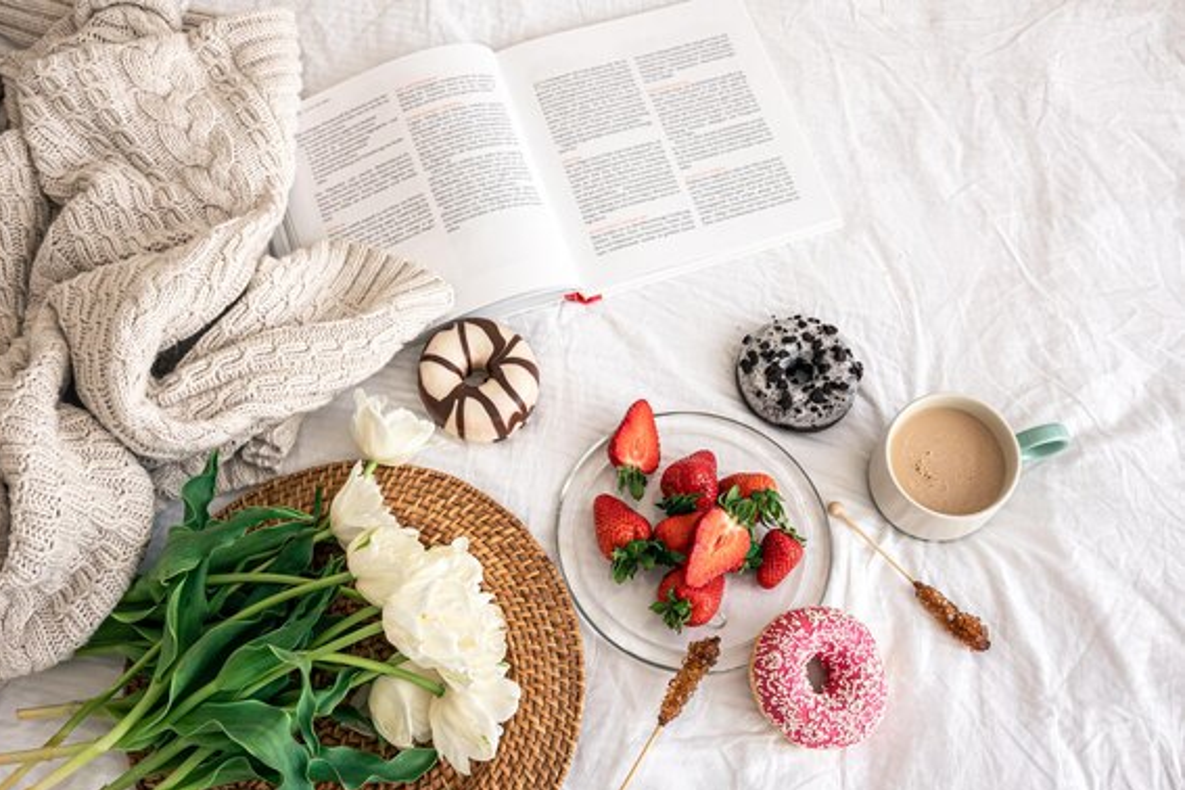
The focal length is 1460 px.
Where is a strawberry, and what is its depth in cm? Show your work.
Position in the image: (634, 450)
Edges: (632, 498), (640, 400)
Size in the image = √((640 − 632)² + (498 − 400)²) = 98 px
True size ≈ 6.2 cm
Depth = focal length × true size ÷ size in the image = 1460 × 6.2 ÷ 98 = 92.4 cm
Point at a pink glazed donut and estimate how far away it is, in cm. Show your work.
Position in the image: (841, 686)
Edges: (780, 615), (860, 740)
Size in the image = √((860 − 780)² + (740 − 615)²) = 148 px
True size ≈ 8.7 cm
Depth = focal length × true size ÷ size in the image = 1460 × 8.7 ÷ 148 = 85.8 cm
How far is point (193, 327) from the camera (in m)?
0.911
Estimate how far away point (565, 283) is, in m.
0.987
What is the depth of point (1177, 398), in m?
0.959
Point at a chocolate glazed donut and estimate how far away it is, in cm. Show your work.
Position in the image: (479, 379)
Edges: (442, 331), (515, 431)
Size in the image = √((515 − 442)² + (431 − 331)²) = 124 px
True size ≈ 8.0 cm
Depth = focal length × true size ÷ size in the image = 1460 × 8.0 ÷ 124 = 94.2 cm
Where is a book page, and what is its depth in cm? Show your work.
Position in the image: (429, 176)
Edges: (310, 99), (575, 276)
Size in the image = √((575 − 310)² + (276 − 99)²) = 319 px
True size ≈ 22.1 cm
Depth = focal length × true size ÷ size in the image = 1460 × 22.1 ÷ 319 = 101.1 cm
